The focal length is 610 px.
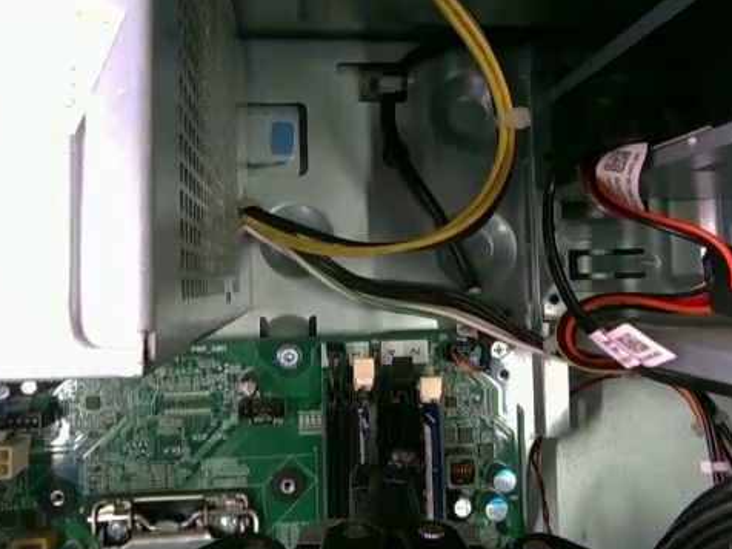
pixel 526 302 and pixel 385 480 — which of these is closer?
pixel 385 480

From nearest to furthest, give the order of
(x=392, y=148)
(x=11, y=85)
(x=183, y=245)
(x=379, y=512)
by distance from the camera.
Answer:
1. (x=11, y=85)
2. (x=183, y=245)
3. (x=379, y=512)
4. (x=392, y=148)

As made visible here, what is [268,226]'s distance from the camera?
19.1cm

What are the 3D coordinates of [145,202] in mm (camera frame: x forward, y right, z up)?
(65, -24, 8)

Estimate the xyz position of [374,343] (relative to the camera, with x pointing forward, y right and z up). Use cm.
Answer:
(21.0, 0.3, -2.3)

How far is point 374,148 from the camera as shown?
0.730 feet

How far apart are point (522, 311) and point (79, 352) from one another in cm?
18.3

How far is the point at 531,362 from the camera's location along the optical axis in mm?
225

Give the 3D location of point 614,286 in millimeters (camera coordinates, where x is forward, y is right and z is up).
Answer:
(225, 90, -4)

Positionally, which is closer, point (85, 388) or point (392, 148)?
point (85, 388)

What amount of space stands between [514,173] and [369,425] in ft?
0.347

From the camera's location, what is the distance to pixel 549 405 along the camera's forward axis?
0.223m

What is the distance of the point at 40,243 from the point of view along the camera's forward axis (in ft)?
0.209

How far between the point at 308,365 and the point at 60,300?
5.80 inches

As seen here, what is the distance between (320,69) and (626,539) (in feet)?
0.693

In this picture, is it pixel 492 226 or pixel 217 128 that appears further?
pixel 492 226

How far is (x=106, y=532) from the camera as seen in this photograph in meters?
0.196

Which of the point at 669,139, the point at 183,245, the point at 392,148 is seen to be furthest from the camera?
the point at 392,148

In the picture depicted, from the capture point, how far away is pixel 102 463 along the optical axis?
7.84 inches

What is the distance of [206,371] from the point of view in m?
0.204

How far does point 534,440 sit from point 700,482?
0.074 m

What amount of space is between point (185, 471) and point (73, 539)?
0.041m

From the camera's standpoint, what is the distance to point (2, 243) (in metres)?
0.063
